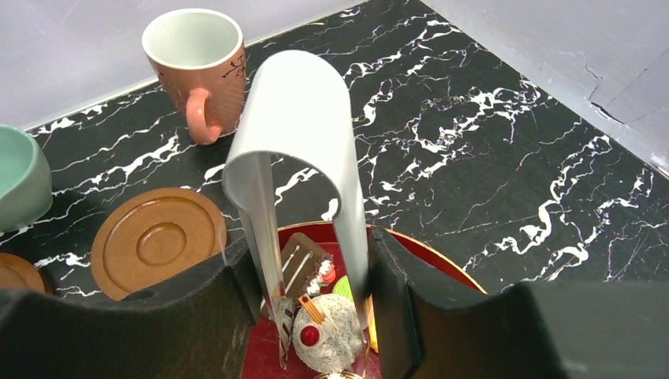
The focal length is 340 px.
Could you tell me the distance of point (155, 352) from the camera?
56mm

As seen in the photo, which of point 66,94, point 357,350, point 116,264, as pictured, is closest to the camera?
point 357,350

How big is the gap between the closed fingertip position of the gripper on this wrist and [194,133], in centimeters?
18.3

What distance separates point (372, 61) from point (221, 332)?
1.418ft

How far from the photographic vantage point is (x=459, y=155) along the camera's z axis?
387 millimetres

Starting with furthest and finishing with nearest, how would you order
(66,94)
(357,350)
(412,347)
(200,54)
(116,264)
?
(66,94) > (200,54) > (116,264) > (357,350) > (412,347)

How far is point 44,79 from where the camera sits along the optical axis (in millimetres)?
373

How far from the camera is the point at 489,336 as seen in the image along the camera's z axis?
0.042m

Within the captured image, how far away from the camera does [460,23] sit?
521 millimetres

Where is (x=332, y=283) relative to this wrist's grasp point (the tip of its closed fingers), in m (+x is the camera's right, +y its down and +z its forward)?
(0.006, 0.059, 0.142)

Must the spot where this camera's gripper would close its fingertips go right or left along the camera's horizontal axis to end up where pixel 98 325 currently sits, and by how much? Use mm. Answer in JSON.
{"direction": "left", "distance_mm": 23}

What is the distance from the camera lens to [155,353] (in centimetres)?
5.6

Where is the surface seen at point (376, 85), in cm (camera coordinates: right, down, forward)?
(5.2, -13.5, 43.1)

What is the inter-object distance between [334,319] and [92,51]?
15.63 inches

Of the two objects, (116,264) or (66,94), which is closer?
(116,264)

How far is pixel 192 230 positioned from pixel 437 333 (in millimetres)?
283

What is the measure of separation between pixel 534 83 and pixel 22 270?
59.8 cm

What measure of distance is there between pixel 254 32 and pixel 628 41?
468 millimetres

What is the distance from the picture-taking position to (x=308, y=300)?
25.0cm

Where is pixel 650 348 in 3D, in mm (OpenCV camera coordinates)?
(28, 14, 30)

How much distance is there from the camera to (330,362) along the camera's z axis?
0.232 metres

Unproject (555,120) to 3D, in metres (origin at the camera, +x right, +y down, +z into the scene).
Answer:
(0.282, -0.093, 0.434)

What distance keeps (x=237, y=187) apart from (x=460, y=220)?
0.295 metres

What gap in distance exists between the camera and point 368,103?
1.360 ft

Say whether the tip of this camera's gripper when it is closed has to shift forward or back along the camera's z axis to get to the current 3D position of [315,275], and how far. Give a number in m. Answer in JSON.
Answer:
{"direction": "forward", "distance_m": 0.112}

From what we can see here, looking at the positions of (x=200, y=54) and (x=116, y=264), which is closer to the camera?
(x=116, y=264)

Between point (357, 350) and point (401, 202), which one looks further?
point (401, 202)
